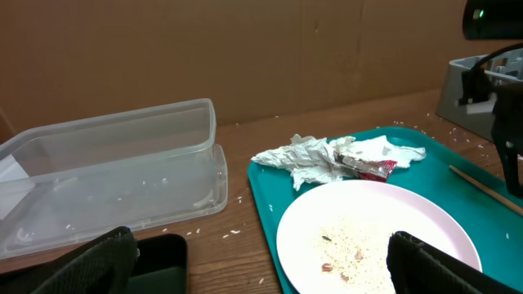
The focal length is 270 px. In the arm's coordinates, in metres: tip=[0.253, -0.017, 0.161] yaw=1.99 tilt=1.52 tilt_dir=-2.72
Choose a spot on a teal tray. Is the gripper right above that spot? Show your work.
Teal tray: at (487, 220)
Going straight down, the gripper lands: below the image
Error right in the image: about 0.238 m
Error up in the image: about 0.155 m
Image right, in the arm's axes = (cos(yaw), sin(yaw)) = (cos(1.99), sin(1.99)) = (-0.407, 0.913)
Image up, in the arm's axes = (-sin(yaw), cos(yaw)) = (-0.913, -0.407)
Move = error right * image right + error up * image up = 0.238 * (-0.407, 0.913) + 0.155 * (-0.913, -0.407) = (-0.238, 0.154) m
Target = tip + move = (0.253, -0.017) + (-0.238, 0.154) = (0.015, 0.137) m
Length of the move = sqrt((-0.238)^2 + 0.154^2) = 0.283 m
Lined up (within 0.02 m)? 0.283 >= 0.02, so no
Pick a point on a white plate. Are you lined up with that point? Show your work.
White plate: at (353, 197)
Going straight down, the gripper lands: below the image
Error right in the image: about 0.098 m
Error up in the image: about 0.193 m
Image right, in the arm's axes = (cos(yaw), sin(yaw)) = (cos(1.99), sin(1.99)) = (-0.407, 0.913)
Image up, in the arm's axes = (-sin(yaw), cos(yaw)) = (-0.913, -0.407)
Move = error right * image right + error up * image up = 0.098 * (-0.407, 0.913) + 0.193 * (-0.913, -0.407) = (-0.216, 0.011) m
Target = tip + move = (0.253, -0.017) + (-0.216, 0.011) = (0.037, -0.006) m
Length of the move = sqrt((-0.216)^2 + 0.011^2) = 0.216 m
Lined up (within 0.02 m)? 0.216 >= 0.02, so no
